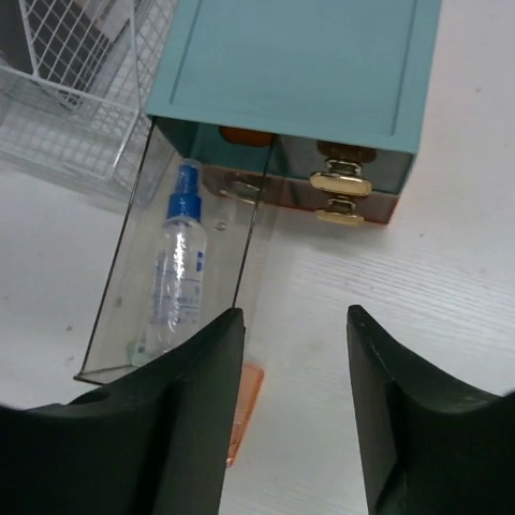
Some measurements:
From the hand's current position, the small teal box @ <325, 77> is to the right.
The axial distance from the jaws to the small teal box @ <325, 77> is sixteen centimetres.
